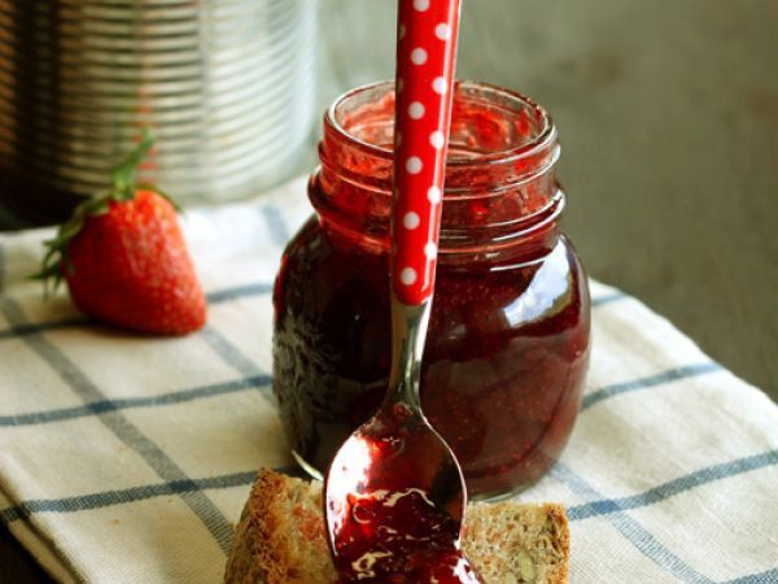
Q: Any idea how wide the glass jar at pixel [476, 292] is?
A: The glass jar at pixel [476, 292]: about 84 mm.
Q: Longest visible extent of the strawberry leaf?
A: Somewhere around 59 mm.
Q: Width across the fresh strawberry, please.
A: Looks like 43 mm.
